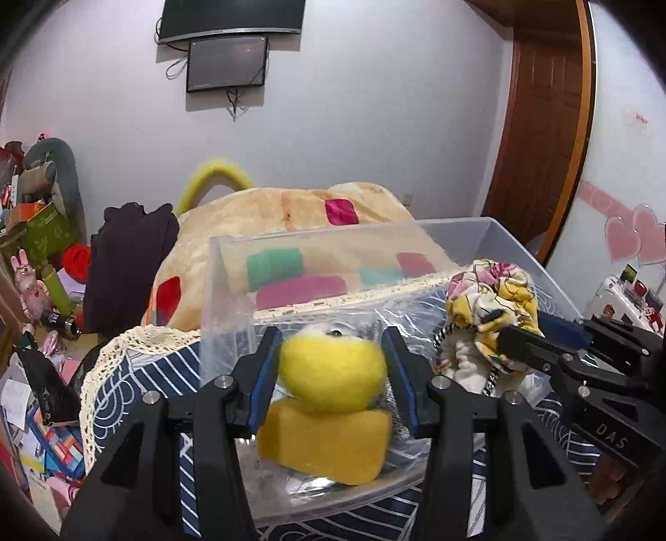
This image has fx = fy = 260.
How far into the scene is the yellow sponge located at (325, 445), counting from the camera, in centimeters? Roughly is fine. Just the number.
9
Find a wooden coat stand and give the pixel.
can't see any wooden coat stand
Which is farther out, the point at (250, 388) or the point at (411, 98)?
point at (411, 98)
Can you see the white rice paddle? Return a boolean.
false
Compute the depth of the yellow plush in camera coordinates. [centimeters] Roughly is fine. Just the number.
9
